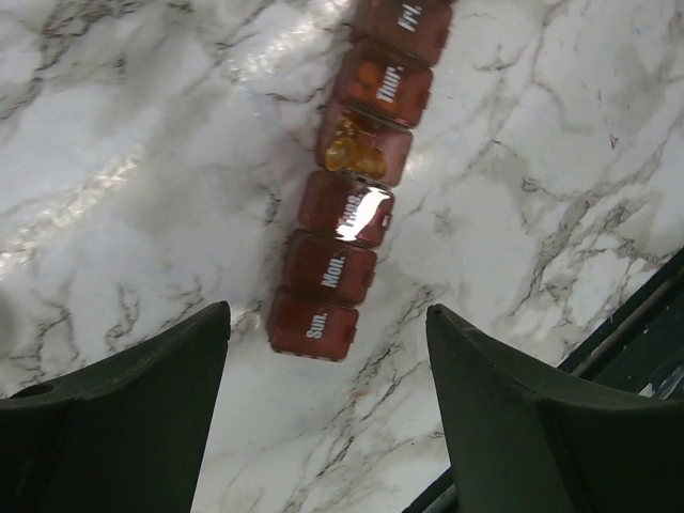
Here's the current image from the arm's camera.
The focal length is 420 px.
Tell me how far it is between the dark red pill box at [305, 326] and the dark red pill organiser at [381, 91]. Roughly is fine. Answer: 109 millimetres
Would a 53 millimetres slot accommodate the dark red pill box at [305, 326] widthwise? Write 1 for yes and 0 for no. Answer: 1
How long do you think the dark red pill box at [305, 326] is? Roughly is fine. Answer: 41 millimetres
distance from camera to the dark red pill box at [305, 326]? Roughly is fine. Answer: 191 millimetres
